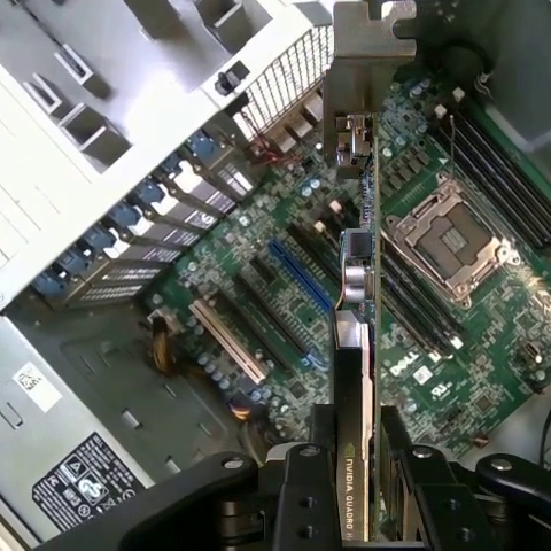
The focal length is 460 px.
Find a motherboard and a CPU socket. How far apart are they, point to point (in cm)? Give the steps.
Motherboard: pixel (499, 287), depth ~ 37.9 cm
CPU socket: pixel (445, 238), depth ~ 37.8 cm
Gap in the image plane ~ 6.2 cm
Depth gap = 37.9 - 37.8 = 0.1 cm
Distance = sqrt(gap in the image plane**2 + depth gap**2) = sqrt(6.2**2 + 0.1**2) = 6.2 cm
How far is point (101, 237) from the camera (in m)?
0.261
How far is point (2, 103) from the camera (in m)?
0.402
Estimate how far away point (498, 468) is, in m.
0.107
